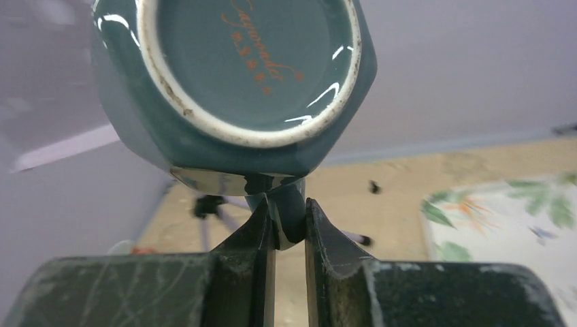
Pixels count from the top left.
Of the surface at (317, 224) and the surface at (185, 71), the more remote from the camera is the surface at (317, 224).
Depth comparison of the surface at (542, 35) and the surface at (130, 259): the farther is the surface at (542, 35).
The distance from the camera to the surface at (447, 70) is 580 mm.
Along the camera's viewing axis, the surface at (60, 233) is 769 mm out.
The distance from the camera to the surface at (174, 186) comes out to 1039 mm.
As the crow flies, the surface at (130, 259) to the surface at (60, 233) is 960 mm.
